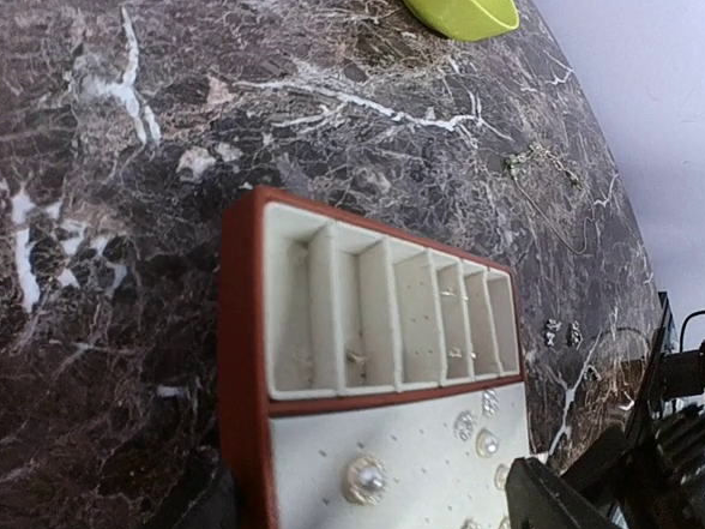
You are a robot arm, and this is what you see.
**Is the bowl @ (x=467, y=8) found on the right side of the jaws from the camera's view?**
Yep

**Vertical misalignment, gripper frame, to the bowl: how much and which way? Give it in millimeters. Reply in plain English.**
Offset is 150 mm up.

